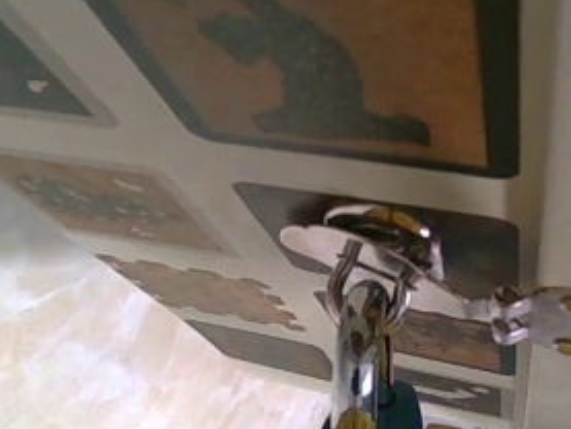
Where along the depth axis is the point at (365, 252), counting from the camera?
About 7.8 cm.

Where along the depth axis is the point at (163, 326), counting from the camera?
About 21.8 cm.

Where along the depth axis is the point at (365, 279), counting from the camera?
About 7.9 cm.

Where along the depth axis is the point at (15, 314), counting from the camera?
About 16.2 cm.

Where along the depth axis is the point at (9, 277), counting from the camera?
About 15.7 cm.

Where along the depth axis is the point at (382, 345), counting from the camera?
About 7.6 cm.

